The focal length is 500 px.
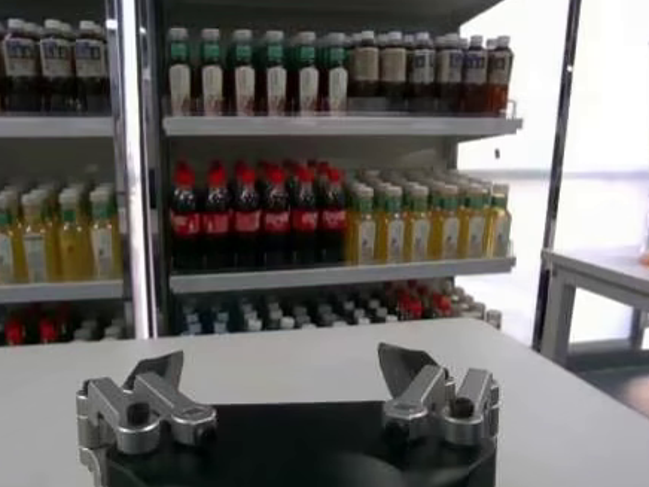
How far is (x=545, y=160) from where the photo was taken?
76.31 inches

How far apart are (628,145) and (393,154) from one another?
45.18 inches

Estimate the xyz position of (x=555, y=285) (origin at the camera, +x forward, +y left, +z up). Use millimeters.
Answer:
(1176, -521, -95)

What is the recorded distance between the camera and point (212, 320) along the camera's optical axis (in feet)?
4.178

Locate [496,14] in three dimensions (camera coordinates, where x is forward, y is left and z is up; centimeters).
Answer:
(176.0, -58.0, 78.1)

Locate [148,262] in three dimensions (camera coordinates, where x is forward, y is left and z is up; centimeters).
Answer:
(96.9, 35.8, -3.9)

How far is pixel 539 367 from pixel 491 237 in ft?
2.569

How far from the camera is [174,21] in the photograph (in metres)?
1.311

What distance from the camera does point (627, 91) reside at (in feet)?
6.785

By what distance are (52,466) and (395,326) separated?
441mm

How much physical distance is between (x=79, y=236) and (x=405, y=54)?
86.3 cm

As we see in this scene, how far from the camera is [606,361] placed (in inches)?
90.92

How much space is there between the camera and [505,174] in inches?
75.09

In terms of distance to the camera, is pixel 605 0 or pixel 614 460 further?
pixel 605 0

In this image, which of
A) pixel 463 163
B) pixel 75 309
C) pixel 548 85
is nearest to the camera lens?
pixel 75 309

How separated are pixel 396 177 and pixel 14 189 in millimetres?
960

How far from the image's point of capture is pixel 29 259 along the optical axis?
40.05 inches

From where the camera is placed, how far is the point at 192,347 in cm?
57.6

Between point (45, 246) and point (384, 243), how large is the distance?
78.7 cm

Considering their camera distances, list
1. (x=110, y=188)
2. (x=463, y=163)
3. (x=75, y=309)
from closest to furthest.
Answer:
(x=110, y=188)
(x=75, y=309)
(x=463, y=163)

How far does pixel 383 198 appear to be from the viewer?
1221 millimetres

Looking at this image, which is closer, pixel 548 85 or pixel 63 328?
pixel 63 328
